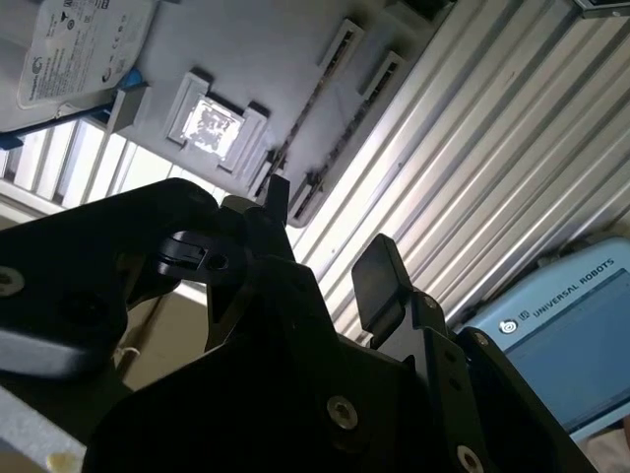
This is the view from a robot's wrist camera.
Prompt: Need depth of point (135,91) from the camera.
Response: The camera is separated from point (135,91) by 0.270 m.

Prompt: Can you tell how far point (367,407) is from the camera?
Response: From the viewpoint of this photo, point (367,407) is 0.066 m away.

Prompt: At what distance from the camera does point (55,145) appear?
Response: Point (55,145) appears at a camera distance of 0.315 m.

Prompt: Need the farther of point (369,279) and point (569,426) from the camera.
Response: Comparing point (569,426) and point (369,279), the more distant object is point (569,426).

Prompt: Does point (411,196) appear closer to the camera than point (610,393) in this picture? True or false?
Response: True.

